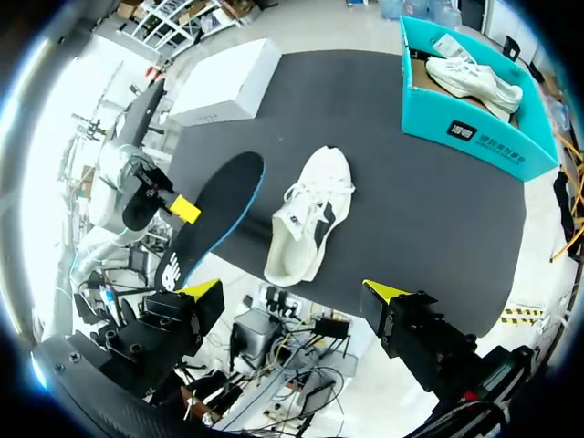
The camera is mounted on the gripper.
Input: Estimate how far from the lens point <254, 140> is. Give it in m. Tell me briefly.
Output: Around 0.501 m.
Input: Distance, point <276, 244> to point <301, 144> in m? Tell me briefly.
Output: About 0.247 m.
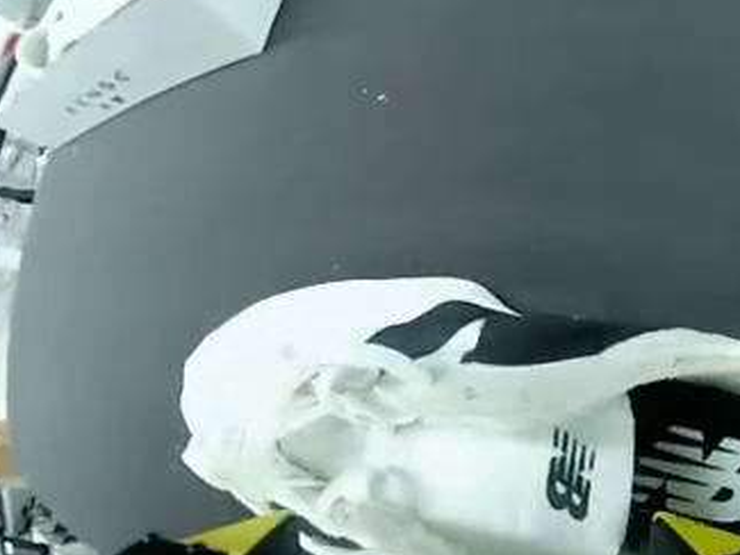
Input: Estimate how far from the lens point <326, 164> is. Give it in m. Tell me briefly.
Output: Around 0.271 m.
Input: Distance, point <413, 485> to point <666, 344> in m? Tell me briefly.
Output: About 0.079 m.
